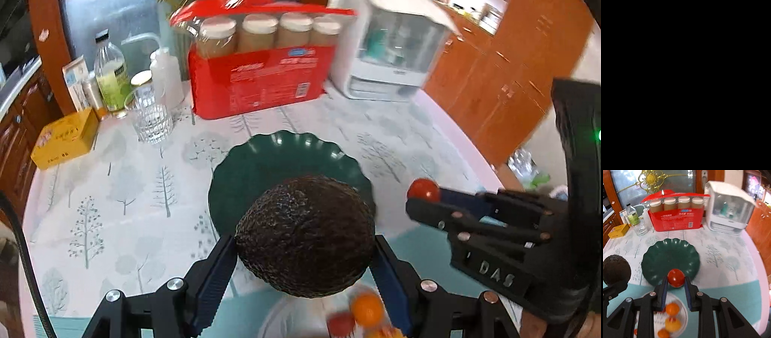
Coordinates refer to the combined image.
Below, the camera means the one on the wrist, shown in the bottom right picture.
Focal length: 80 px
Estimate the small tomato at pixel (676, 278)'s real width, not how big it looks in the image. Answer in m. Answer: Just about 0.026 m.
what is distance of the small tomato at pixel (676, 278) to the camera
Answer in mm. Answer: Maybe 111 mm.
